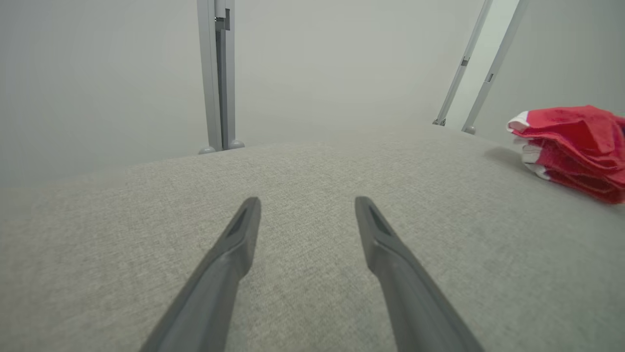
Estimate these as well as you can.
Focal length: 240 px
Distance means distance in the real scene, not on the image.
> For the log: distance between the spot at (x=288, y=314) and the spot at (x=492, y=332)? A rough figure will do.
4 inches
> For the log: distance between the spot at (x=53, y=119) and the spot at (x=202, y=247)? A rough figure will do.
17 inches
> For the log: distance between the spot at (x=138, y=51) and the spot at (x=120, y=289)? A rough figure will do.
17 inches
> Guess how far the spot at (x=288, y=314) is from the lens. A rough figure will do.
4 inches
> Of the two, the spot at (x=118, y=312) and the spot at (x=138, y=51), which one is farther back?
the spot at (x=138, y=51)
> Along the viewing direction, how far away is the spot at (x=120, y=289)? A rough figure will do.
4 inches
